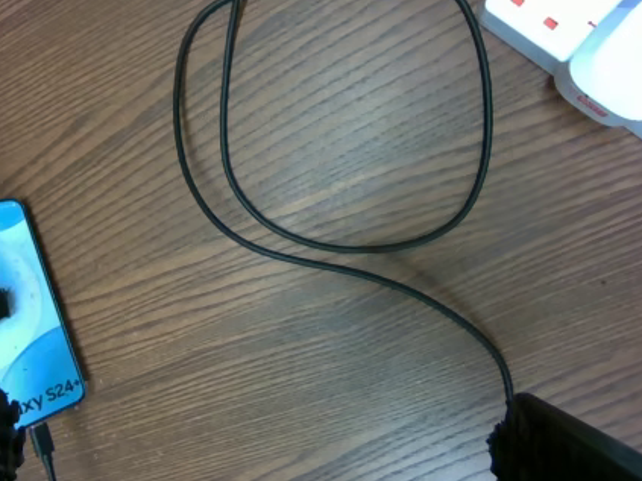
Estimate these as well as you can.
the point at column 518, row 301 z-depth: 32.5 centimetres.
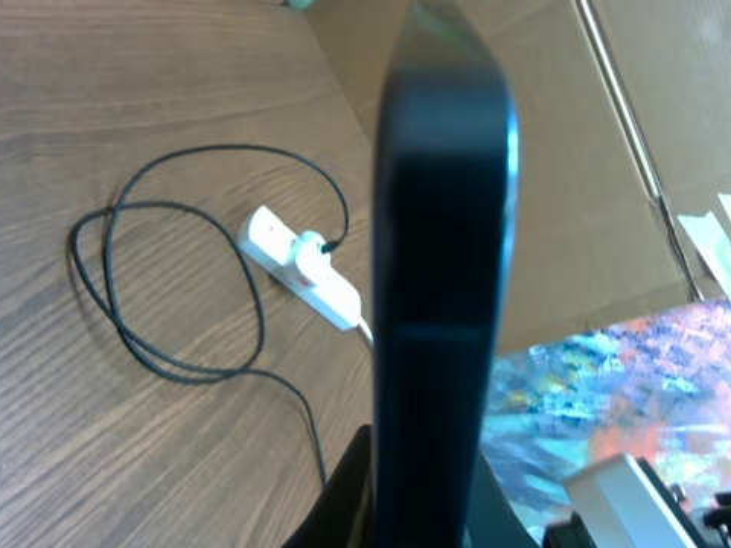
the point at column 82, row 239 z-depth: 42.9 centimetres.
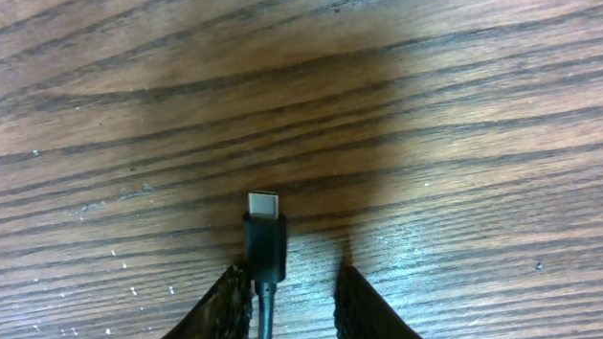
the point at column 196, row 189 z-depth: 9.0 centimetres.
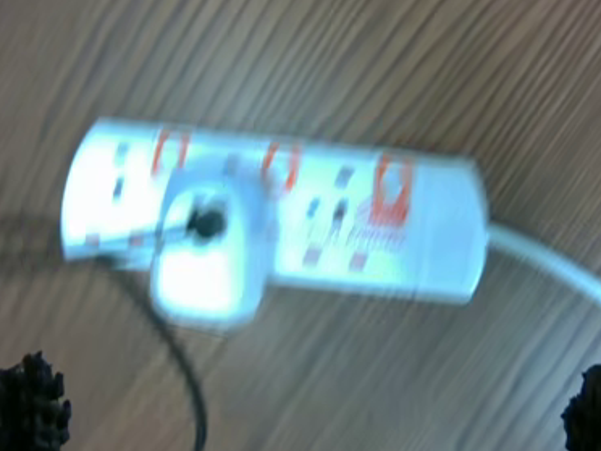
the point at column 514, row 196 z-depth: 26.6 centimetres.
